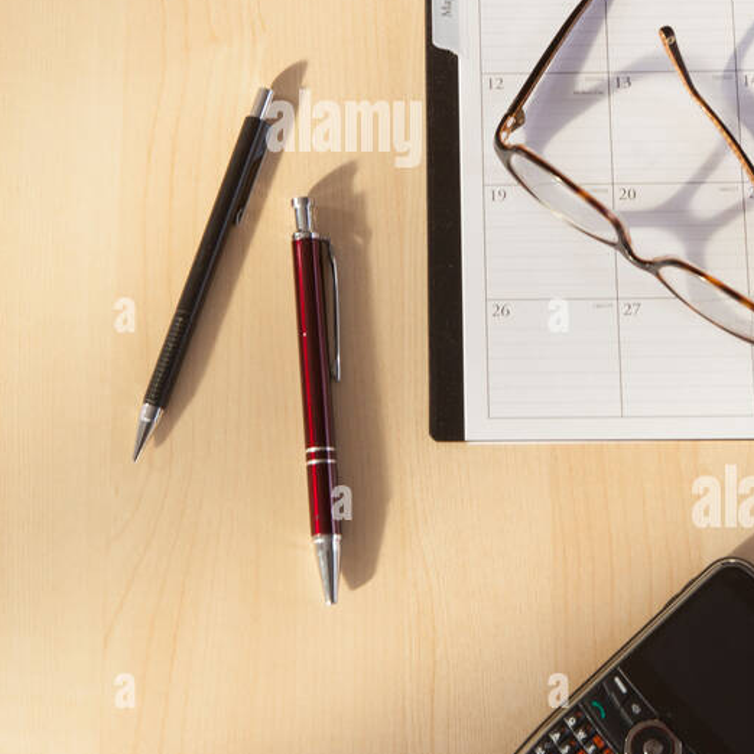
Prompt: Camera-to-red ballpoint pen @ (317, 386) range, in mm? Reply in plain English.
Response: The distance between the lens and the red ballpoint pen @ (317, 386) is 587 millimeters.

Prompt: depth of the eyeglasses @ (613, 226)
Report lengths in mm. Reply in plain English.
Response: Looking through the camera, the eyeglasses @ (613, 226) are about 606 millimeters away.

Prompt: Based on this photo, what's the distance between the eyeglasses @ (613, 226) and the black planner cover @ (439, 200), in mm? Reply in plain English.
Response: Measured point to point, the eyeglasses @ (613, 226) and the black planner cover @ (439, 200) are 66 millimeters apart.

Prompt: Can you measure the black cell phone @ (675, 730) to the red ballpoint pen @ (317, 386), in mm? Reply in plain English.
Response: The black cell phone @ (675, 730) and the red ballpoint pen @ (317, 386) are 174 millimeters apart.

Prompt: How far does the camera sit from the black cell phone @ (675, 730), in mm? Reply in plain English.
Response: From where the picture was taken, the black cell phone @ (675, 730) is about 567 millimeters away.

